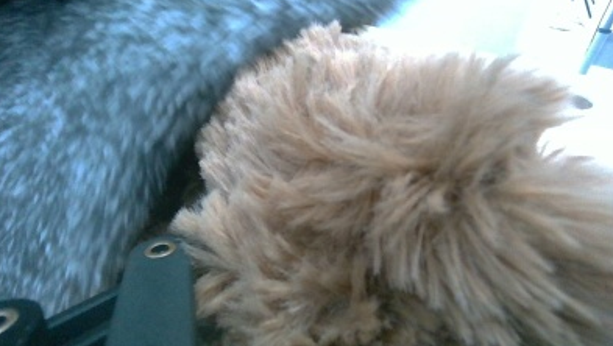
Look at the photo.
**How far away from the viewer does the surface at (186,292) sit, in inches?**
2.6 in

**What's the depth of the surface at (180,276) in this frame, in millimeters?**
70 mm

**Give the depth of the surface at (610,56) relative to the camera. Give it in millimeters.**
1364 mm

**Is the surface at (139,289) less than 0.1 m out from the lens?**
yes

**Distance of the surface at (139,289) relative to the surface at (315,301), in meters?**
0.035 m

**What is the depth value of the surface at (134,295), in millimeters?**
65 mm

